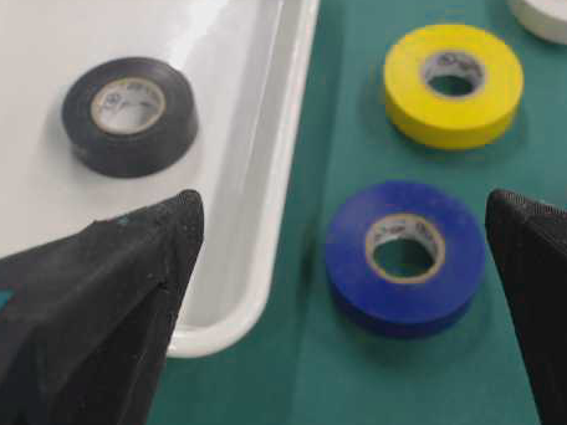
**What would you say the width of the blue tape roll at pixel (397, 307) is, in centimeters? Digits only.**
7.3

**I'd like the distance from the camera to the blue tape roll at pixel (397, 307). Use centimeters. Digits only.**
35.0

